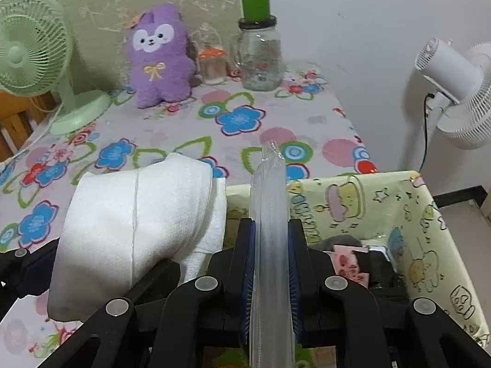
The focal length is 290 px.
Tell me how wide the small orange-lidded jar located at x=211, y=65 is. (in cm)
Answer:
6.2
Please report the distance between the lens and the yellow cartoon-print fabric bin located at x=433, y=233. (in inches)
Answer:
7.1
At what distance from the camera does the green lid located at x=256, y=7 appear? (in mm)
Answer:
467
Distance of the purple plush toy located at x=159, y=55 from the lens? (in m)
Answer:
0.517
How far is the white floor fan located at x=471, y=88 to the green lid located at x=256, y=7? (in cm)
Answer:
50.9
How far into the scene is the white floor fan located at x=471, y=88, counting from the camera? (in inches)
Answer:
20.9
